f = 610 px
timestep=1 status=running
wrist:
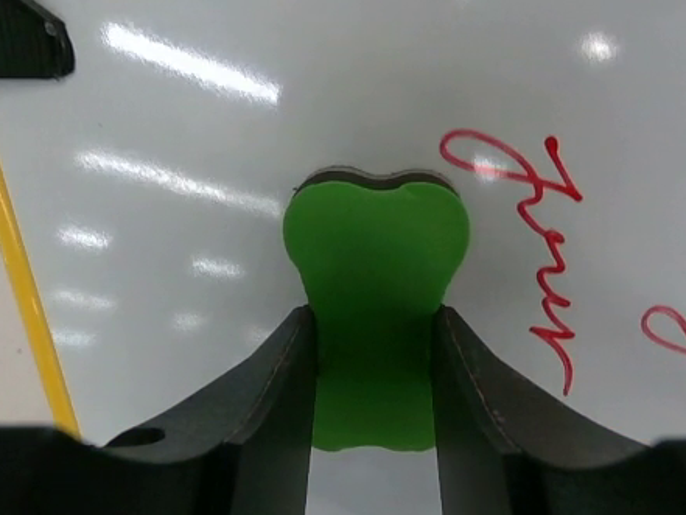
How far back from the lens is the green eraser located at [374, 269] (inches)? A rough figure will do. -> 5
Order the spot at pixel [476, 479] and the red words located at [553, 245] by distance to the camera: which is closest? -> spot at pixel [476, 479]
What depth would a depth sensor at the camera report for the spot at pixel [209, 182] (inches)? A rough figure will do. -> 6
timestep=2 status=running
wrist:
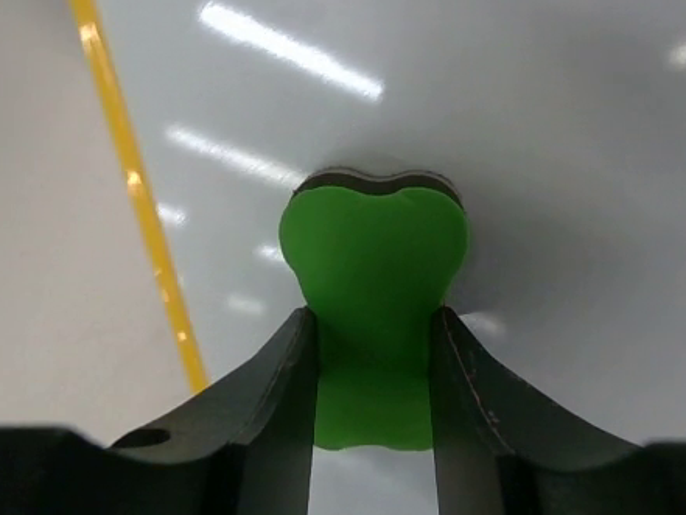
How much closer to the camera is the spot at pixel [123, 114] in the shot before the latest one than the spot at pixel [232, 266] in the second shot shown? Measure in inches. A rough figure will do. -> 1
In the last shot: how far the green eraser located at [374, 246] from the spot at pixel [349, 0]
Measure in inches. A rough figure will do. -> 2
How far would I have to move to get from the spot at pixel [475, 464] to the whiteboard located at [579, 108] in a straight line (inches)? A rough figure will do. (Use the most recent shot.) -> 4
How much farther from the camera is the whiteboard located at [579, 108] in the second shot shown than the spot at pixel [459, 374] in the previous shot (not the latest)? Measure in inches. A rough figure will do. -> 1
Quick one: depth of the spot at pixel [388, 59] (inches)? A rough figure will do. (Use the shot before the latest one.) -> 5
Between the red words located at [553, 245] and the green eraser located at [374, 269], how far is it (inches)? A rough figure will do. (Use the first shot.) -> 2
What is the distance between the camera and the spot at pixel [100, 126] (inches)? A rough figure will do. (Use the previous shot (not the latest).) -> 6
